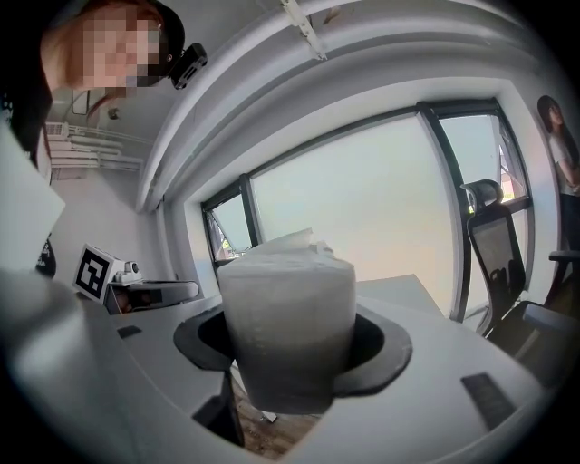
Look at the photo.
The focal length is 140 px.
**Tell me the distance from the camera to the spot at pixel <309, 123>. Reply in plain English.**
Roughly 731 millimeters from the viewpoint.

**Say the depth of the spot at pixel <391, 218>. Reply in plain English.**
Roughly 811 millimeters.

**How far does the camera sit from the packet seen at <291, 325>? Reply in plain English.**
That's 62 millimeters.

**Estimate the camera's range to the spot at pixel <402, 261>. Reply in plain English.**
It's roughly 798 millimeters from the lens.

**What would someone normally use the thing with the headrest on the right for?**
It is normally used for sitting on while working at a desk.

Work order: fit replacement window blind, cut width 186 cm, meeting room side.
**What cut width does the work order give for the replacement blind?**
The work order gives a cut width of 186 cm.

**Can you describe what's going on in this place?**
This is a fisheye view of a bright, white room with large windows and pipes along the ceiling. A soft white pack sits in the middle of the view, between dark curved pieces. One person with a blurred face leans in at the upper left, and another person with long hair stands at the far right.

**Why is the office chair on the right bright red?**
It isn't red; it's black.

